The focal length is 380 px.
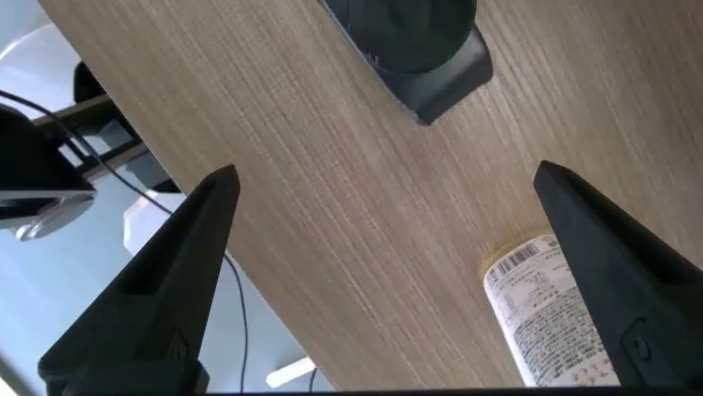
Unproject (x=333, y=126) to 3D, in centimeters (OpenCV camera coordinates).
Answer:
(-1.1, -4.3, 22.5)

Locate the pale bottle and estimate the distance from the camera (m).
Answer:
(547,301), 0.168 m

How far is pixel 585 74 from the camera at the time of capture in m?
0.204

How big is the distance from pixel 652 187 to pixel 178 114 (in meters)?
0.289

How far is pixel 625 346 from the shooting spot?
0.083 m

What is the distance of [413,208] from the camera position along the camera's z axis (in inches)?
9.25

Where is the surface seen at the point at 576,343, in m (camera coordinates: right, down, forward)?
(0.087, 0.056, 0.144)

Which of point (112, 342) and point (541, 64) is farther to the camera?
point (541, 64)

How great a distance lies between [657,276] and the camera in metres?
0.078

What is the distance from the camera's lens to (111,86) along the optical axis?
228mm

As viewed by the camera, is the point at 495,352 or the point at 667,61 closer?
the point at 667,61

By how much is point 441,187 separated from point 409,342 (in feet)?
0.381

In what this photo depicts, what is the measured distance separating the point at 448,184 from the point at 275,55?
0.127m

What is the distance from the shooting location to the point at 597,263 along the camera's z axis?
0.091 m

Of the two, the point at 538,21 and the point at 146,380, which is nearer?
the point at 146,380

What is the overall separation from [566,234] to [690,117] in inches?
6.80

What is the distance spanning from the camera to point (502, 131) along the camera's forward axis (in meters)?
0.216

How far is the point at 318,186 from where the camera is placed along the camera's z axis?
23.7 centimetres
